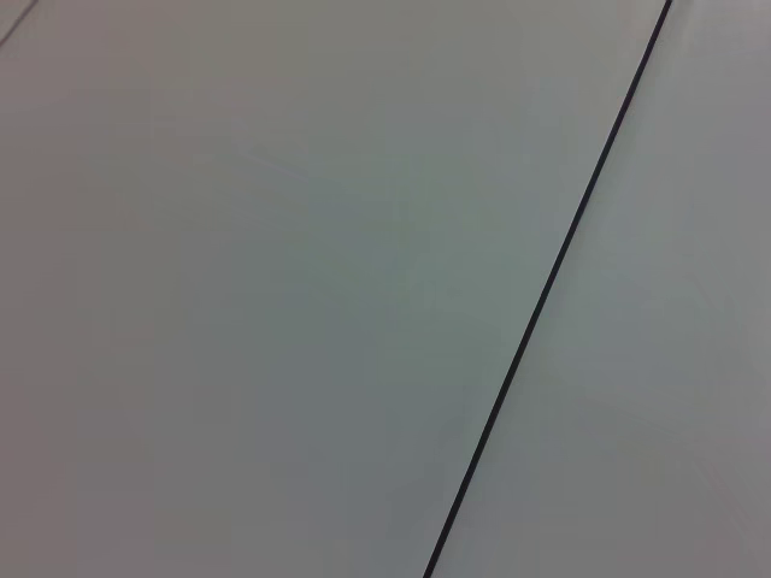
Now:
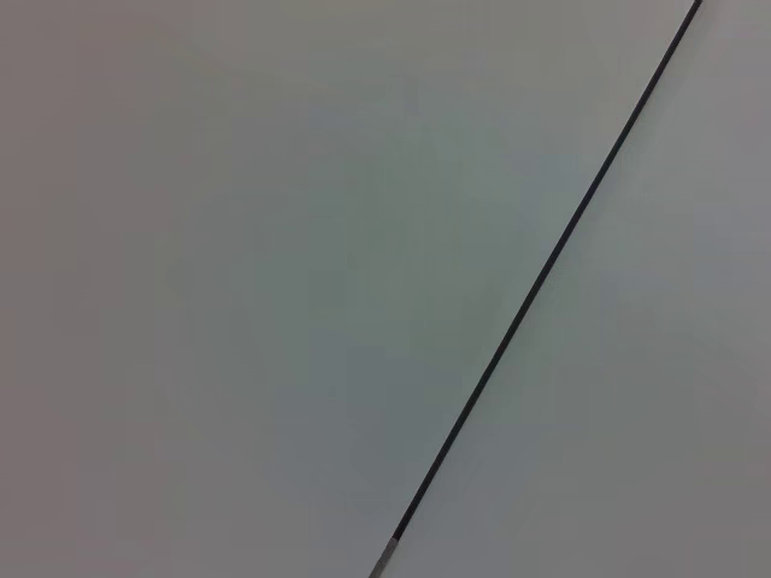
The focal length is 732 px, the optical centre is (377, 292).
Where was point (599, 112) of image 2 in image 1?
[543, 224]
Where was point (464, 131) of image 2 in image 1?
[421, 252]
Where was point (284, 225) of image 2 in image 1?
[261, 356]
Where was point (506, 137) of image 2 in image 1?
[461, 254]
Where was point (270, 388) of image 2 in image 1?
[259, 517]
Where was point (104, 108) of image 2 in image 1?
[83, 263]
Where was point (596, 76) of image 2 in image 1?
[537, 191]
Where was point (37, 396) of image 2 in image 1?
[34, 550]
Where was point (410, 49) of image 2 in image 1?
[365, 182]
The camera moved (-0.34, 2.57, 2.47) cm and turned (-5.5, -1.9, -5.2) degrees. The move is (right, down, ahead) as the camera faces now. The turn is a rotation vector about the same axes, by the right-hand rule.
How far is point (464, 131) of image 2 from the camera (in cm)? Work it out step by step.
In image 1: (421, 252)
Lens distortion: small
With the camera's turn undone = (421, 252) rotated by (5.5, 1.9, 5.2) degrees = (453, 186)
Shift in y = 186 - 131 = 55 px
Pixels from centre = 186 - 292 = -106 px
Depth = (focal length × move down - pixels from centre × move ahead) / shift = (732 × 2.57 - (-106) × 2.47) / 55 = (1881.24 - (-261.82)) / 55 = 2143.06 / 55 = 39.0 cm
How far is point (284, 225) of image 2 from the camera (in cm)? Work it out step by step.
In image 1: (261, 356)
Lens distortion: small
With the camera's turn undone = (261, 356) rotated by (5.5, 1.9, 5.2) degrees = (284, 276)
Shift in y = 276 - 225 = 51 px
Pixels from centre = 276 - 292 = -16 px
Depth = (focal length × move down - pixels from centre × move ahead) / shift = (732 × 2.57 - (-16) × 2.47) / 51 = (1881.24 - (-39.52)) / 51 = 1920.76 / 51 = 37.7 cm
